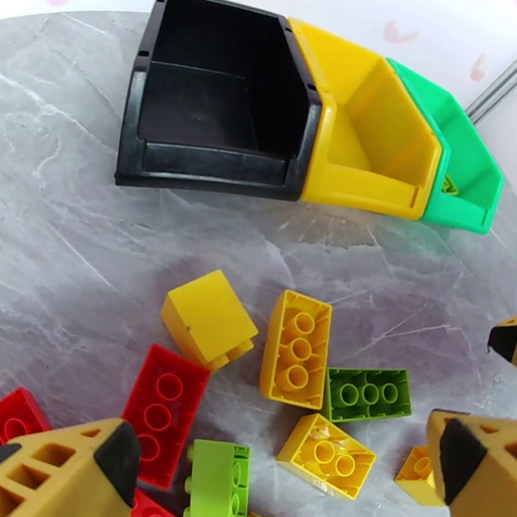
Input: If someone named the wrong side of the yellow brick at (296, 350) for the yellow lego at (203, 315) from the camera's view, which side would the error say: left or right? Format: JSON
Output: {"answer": "right"}
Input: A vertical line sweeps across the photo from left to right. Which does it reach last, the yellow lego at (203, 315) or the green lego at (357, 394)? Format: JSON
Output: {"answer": "the green lego"}
